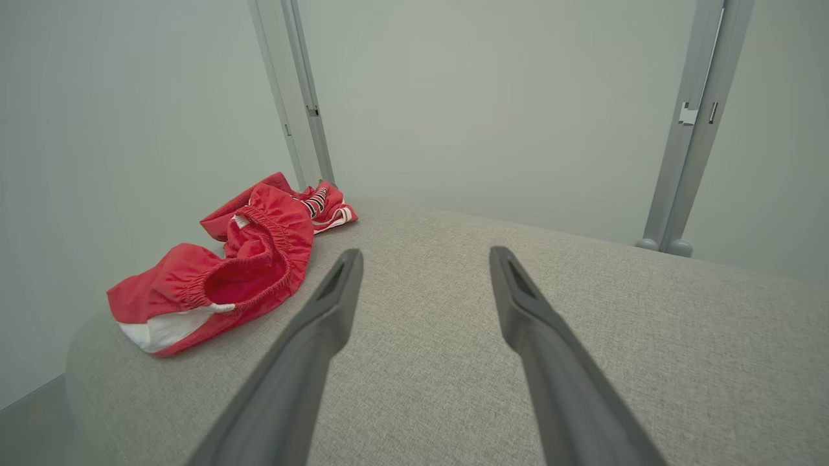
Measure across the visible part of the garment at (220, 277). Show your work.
Physical size ≈ 32.5 cm
Endpoints: (134, 342), (338, 190)
Size in pixels = √((338 - 134)² + (342 - 190)²) = 254 px
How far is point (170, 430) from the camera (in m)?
0.241
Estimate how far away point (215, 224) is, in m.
0.431
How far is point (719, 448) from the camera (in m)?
0.174
